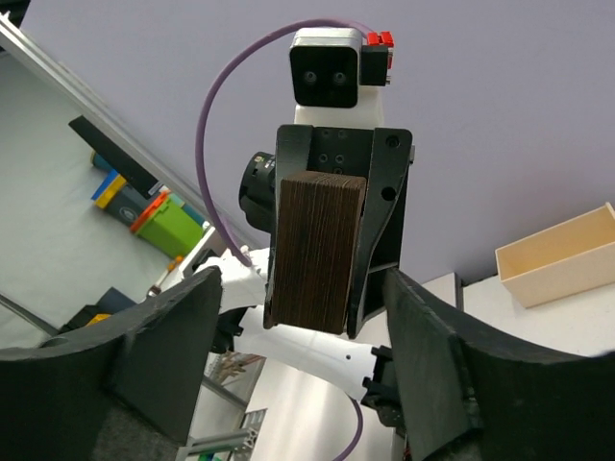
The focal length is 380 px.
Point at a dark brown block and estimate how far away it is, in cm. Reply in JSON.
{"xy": [321, 204], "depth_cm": 13.8}
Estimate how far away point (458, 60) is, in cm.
52.3
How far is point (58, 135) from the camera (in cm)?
271.1
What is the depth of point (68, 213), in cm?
250.9
